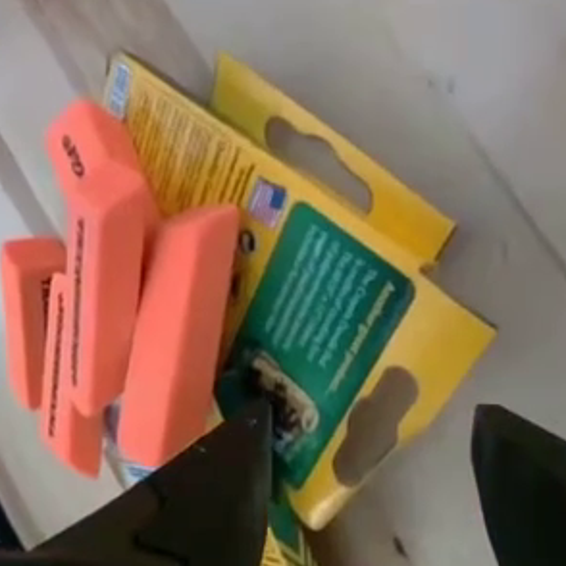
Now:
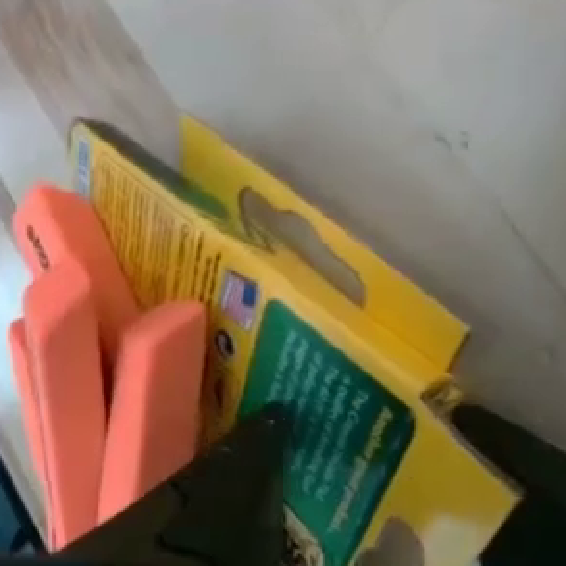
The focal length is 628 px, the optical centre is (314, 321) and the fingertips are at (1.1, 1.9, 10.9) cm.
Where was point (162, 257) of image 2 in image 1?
[193, 170]
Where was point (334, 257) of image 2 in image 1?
[347, 171]
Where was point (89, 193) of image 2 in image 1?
[123, 115]
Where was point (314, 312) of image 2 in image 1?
[335, 210]
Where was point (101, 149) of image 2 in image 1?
[141, 75]
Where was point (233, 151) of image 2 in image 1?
[265, 84]
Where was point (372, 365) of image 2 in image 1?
[381, 248]
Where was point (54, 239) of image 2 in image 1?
[94, 147]
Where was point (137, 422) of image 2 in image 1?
[181, 295]
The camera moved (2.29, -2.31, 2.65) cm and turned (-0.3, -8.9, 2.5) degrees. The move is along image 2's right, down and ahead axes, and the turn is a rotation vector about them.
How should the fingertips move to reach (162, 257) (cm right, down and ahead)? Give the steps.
In image 1: (193, 170)
Lens distortion: small
With the camera's turn undone = (193, 170) rotated by (0.3, 8.9, -2.5) degrees = (285, 173)
Shift in x = 285 − 162 = 123 px
Pixels from centre = 285 − 314 = -29 px
Depth = (focal length × move right − pixels from centre × move ahead) / shift = (628 × 2.29 − (-29) × 2.65) / 123 = (1438.12 − (-76.85)) / 123 = 1514.97 / 123 = 12.3 cm
Right of the camera = (x − centre x) × depth / focal length = (162 − 314) × 12.3 / 628 = -3.0 cm
Down from the camera = (y − centre y) × depth / focal length = (257 − 321) × 12.3 / 628 = -1.3 cm
From the fingertips = (right, down, depth) − fingertips = (-3.0, -1.3, 12.3) − (1.1, 1.9, 10.9) = (-4.1, -3.2, 1.4) cm
Would closing now pinch that exact spot? no
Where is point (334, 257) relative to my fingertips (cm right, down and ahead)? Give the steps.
In image 1: (347, 171)
Lens distortion: small
With the camera's turn undone = (347, 171) rotated by (0.3, 8.9, -2.5) degrees = (440, 161)
Shift in x = 440 − 334 = 106 px
Pixels from centre = 440 − 314 = 126 px
Depth = (focal length × move right − pixels from centre × move ahead) / shift = (628 × 2.29 − 126 × 2.65) / 106 = (1438.12 − 333.9) / 106 = 1104.22 / 106 = 10.4 cm
Right of the camera = (x − centre x) × depth / focal length = (334 − 314) × 10.4 / 628 = 0.3 cm
Down from the camera = (y − centre y) × depth / focal length = (257 − 321) × 10.4 / 628 = -1.1 cm
From the fingertips = (right, down, depth) − fingertips = (0.3, -1.1, 10.4) − (1.1, 1.9, 10.9) = (-0.8, -3.0, -0.5) cm
Would closing now pinch that exact spot? no
